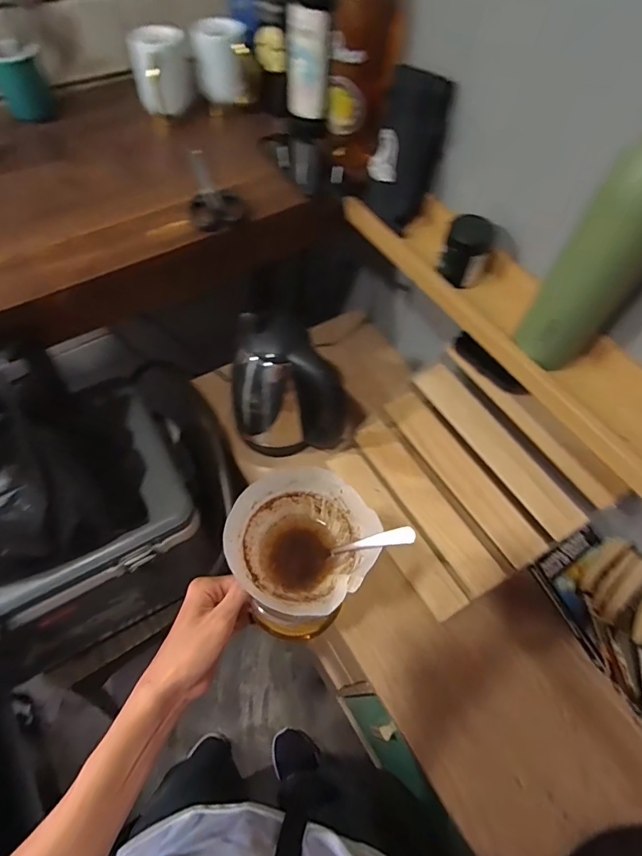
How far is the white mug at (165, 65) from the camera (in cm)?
66.2
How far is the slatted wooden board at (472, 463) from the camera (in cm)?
68.1
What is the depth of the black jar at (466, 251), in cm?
57.2
